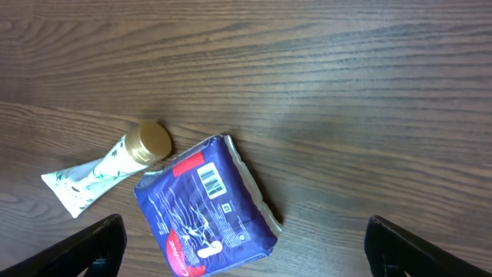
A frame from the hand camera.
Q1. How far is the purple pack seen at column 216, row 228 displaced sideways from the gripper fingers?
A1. Left by 2.8 centimeters.

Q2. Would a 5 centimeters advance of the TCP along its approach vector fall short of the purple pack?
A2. Yes.

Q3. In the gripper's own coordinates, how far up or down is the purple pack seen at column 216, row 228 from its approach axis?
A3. Down by 11.5 centimeters.

